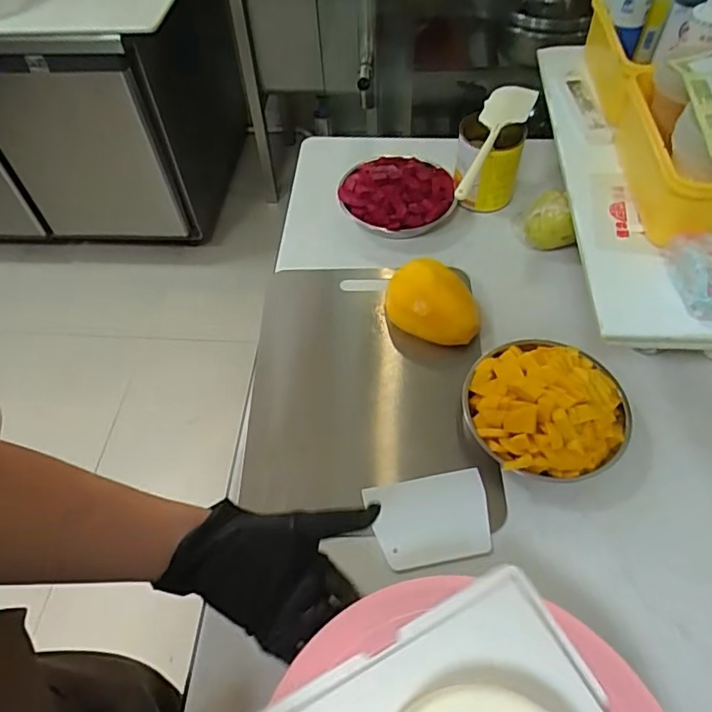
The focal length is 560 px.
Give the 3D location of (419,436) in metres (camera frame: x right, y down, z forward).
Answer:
(0.080, 0.100, 0.694)

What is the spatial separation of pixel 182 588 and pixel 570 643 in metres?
0.30

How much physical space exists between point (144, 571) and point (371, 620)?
18.2 cm

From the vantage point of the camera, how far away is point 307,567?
1.532 ft

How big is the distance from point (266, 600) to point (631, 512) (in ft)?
1.33

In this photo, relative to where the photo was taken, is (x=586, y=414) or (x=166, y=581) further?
(x=586, y=414)

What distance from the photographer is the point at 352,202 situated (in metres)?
0.85

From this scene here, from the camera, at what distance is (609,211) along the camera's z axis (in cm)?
65.9

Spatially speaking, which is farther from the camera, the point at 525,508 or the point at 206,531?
the point at 525,508

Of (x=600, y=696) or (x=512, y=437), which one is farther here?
(x=512, y=437)

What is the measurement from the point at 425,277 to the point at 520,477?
27.7 centimetres

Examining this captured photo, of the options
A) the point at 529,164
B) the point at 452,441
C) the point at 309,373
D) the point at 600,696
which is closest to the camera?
the point at 600,696

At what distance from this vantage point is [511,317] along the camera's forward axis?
782 millimetres

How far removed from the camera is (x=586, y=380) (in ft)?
2.11

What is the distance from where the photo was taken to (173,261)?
2.19m

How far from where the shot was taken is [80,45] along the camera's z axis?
61.69 inches

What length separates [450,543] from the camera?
0.59 metres

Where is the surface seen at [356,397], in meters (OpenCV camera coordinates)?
(0.000, 0.055, 0.740)

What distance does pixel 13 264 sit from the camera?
2188 millimetres

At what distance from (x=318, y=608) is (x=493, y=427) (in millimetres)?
270

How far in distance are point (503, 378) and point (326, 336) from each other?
0.27 m

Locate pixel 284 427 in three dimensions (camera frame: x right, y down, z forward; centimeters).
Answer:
(-9.7, 9.7, 75.3)

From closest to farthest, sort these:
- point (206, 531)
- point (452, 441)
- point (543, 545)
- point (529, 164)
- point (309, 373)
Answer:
1. point (206, 531)
2. point (543, 545)
3. point (452, 441)
4. point (309, 373)
5. point (529, 164)
